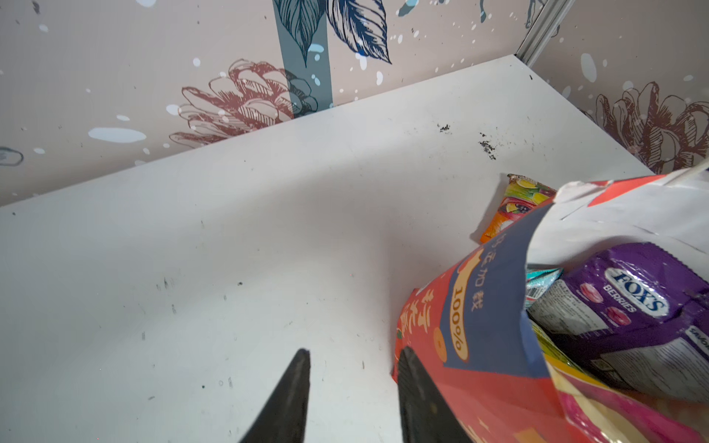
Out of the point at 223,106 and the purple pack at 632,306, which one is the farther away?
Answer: the point at 223,106
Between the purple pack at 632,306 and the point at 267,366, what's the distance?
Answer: 35.8 centimeters
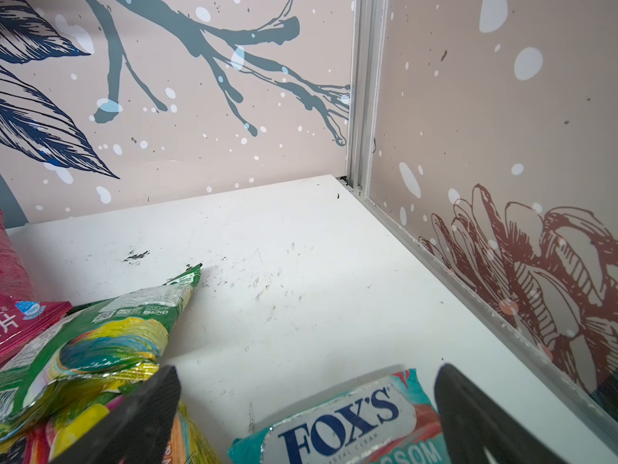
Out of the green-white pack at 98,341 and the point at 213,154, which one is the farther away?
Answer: the point at 213,154
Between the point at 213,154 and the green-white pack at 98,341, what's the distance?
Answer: 35.1 centimeters
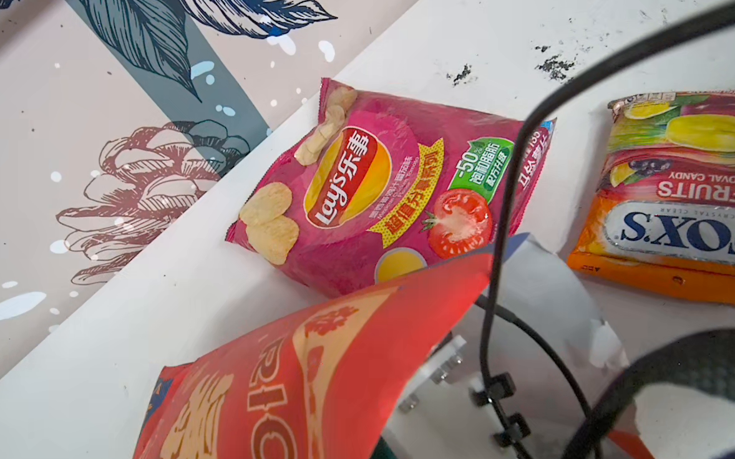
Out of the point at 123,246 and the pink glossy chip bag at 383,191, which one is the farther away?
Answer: the point at 123,246
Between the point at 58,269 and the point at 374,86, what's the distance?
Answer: 43.0 centimeters
